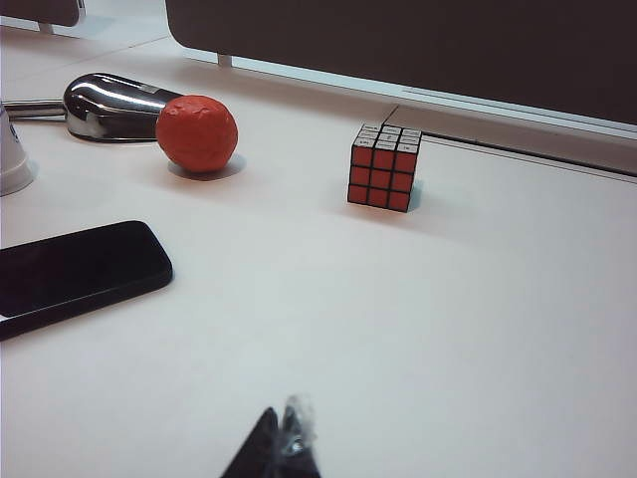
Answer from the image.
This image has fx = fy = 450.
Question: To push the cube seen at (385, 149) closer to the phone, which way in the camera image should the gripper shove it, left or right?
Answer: left

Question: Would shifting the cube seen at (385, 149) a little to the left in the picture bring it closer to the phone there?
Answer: yes

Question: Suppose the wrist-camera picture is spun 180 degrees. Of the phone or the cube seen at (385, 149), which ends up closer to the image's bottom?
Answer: the cube

